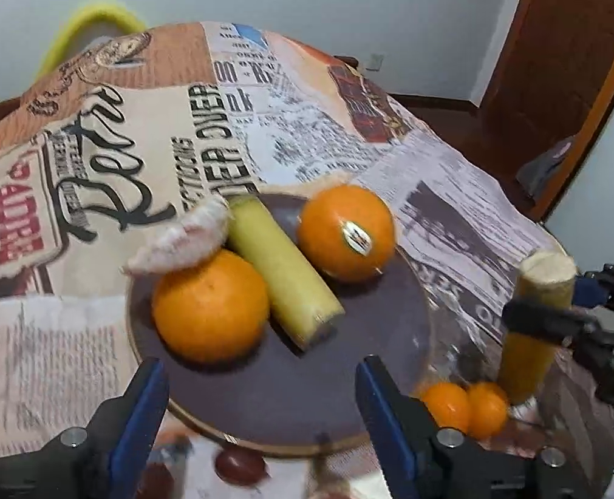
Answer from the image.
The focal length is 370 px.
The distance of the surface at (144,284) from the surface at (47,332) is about seventy millimetres.
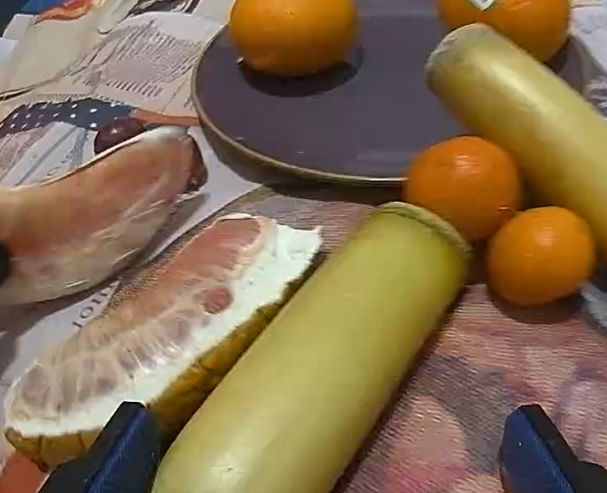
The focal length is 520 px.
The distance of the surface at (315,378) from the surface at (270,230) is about seventy-three millimetres.
